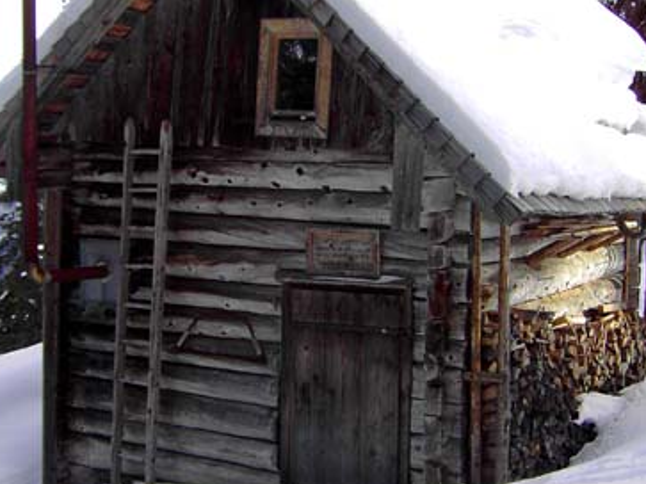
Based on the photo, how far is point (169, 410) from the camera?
977 cm

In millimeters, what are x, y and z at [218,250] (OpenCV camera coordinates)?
(-1092, 84, 9473)

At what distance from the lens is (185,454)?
383 inches

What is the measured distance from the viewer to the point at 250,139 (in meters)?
9.16

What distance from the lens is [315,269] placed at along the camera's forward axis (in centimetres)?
890

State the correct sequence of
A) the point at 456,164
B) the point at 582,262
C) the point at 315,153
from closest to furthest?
the point at 456,164
the point at 315,153
the point at 582,262

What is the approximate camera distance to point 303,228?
29.5ft

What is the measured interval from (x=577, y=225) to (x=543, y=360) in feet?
7.61

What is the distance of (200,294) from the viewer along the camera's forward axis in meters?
9.51

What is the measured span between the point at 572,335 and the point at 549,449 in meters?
1.68

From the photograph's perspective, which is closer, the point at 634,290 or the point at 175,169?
the point at 175,169

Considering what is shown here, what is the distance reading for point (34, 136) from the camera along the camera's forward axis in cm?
906

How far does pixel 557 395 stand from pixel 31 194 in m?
6.06

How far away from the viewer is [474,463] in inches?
335

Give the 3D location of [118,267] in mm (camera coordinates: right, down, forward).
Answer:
(-2247, 286, 9930)

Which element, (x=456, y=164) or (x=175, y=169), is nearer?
(x=456, y=164)

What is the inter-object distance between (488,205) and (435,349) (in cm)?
175

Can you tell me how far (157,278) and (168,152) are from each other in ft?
4.28

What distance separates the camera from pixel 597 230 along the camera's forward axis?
11942 mm

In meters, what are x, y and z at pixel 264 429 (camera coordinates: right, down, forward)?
(-0.59, 1.88, 9.24)

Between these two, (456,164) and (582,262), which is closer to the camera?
(456,164)

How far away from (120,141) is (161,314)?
76.5 inches

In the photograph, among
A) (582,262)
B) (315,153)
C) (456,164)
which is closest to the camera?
(456,164)
